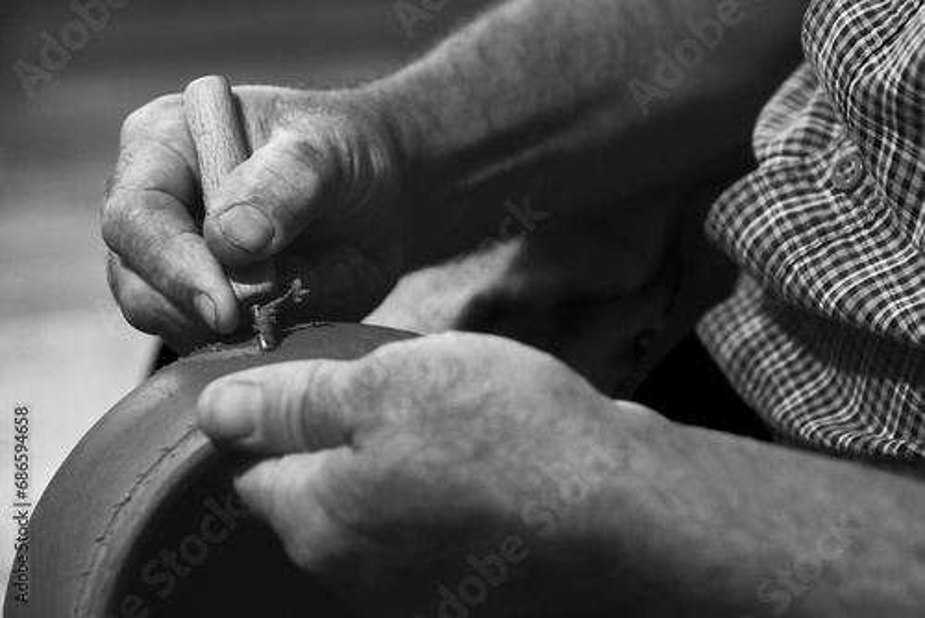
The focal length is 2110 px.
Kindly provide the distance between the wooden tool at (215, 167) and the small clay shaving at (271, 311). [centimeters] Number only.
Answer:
7.5
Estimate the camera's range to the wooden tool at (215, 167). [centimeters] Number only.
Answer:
79.2
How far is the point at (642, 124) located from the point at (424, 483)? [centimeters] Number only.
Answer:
38.6
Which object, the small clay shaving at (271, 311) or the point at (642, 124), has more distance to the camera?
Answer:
point at (642, 124)
